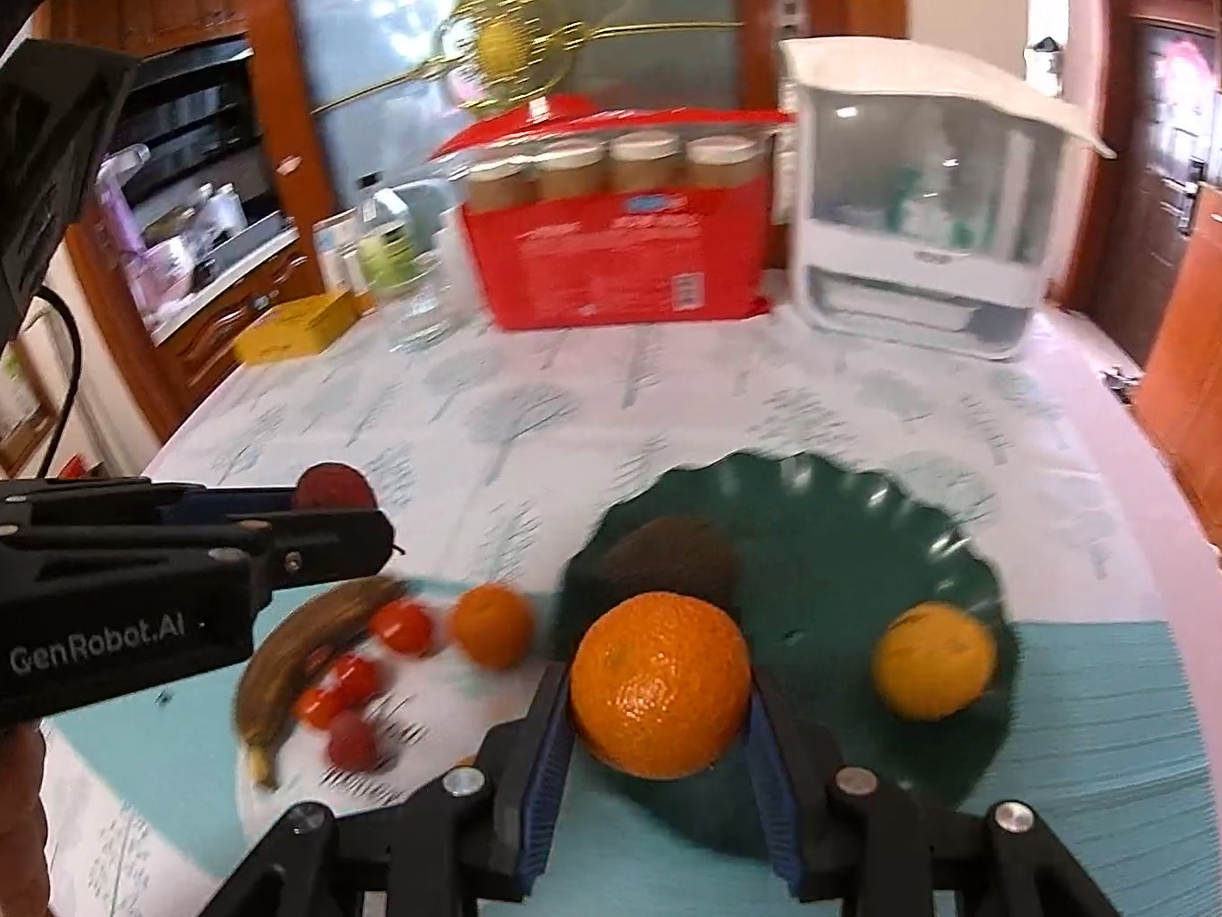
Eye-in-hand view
Q: Who is nearer to the camera, the green dish or the large orange near (661, 685)?
A: the large orange
Q: Would you mind estimating how wide the small orange near (494, 625) is in inches?
A: around 1.8 inches
Q: For my depth test, please say which of the yellow citrus and the brown fruit is the farther object.
A: the brown fruit
